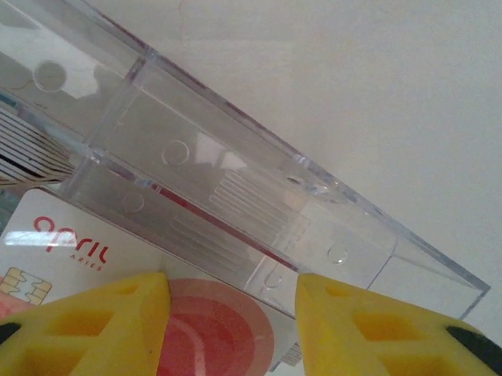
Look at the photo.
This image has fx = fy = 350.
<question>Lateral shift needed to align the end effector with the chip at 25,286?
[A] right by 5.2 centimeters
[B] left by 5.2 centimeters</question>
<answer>[B]</answer>
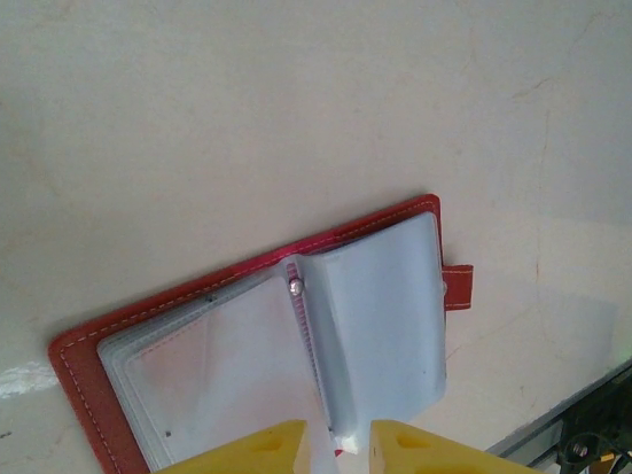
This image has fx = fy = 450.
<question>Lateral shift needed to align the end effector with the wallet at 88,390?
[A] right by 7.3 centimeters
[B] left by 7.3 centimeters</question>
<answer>[B]</answer>
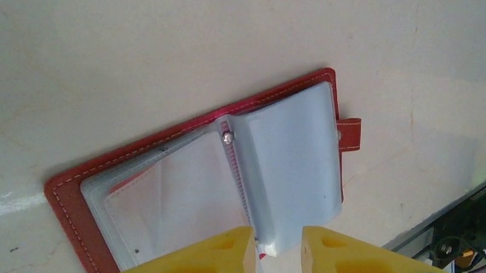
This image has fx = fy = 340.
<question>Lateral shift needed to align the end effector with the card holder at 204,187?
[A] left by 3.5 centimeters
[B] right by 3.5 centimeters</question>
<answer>[A]</answer>
